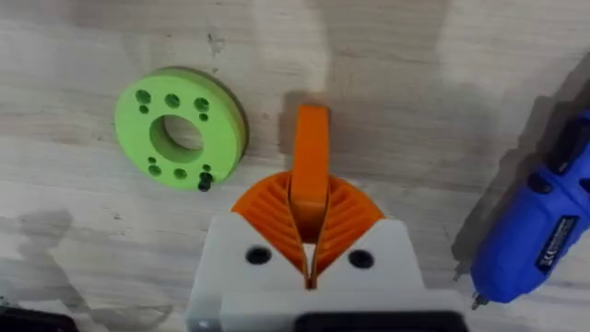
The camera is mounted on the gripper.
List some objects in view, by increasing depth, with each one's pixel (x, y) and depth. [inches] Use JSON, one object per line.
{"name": "black screw", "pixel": [256, 254], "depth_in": 4.4}
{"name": "blue rotary tool", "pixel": [549, 212], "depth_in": 8.3}
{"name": "green round disc", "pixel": [140, 111], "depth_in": 8.7}
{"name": "black screw", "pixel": [206, 182], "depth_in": 9.4}

